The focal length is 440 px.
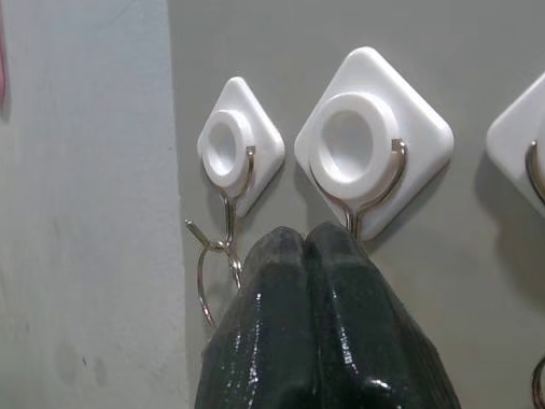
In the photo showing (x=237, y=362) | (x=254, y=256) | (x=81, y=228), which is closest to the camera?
(x=237, y=362)

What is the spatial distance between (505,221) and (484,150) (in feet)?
0.054

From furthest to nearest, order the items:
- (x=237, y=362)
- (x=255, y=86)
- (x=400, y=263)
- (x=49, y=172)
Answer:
(x=49, y=172) > (x=255, y=86) > (x=400, y=263) > (x=237, y=362)

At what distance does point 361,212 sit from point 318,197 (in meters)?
0.022

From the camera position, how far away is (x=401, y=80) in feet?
0.350

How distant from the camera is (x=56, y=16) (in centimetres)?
31.1

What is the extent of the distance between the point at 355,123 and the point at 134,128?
0.529 feet

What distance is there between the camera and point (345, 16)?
123 millimetres

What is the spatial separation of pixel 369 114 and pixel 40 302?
0.488 metres

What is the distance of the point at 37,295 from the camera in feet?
1.612

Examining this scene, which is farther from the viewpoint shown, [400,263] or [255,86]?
[255,86]

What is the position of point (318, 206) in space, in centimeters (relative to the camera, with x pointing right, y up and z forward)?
(1.4, 0.0, 13.7)

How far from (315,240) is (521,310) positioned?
0.156ft

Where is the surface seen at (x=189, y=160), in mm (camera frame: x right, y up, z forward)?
(-38, 20, 199)

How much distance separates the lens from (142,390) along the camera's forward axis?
28.5 centimetres

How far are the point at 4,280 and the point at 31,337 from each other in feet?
0.485

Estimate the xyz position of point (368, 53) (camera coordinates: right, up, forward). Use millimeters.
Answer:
(24, 38, 111)

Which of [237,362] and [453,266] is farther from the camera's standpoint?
[453,266]

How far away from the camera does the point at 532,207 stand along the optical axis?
0.091 m

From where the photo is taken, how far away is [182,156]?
0.204 metres

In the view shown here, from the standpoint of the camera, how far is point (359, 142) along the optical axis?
0.113 metres

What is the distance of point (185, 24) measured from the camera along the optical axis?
18.7cm

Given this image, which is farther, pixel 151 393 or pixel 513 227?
pixel 151 393
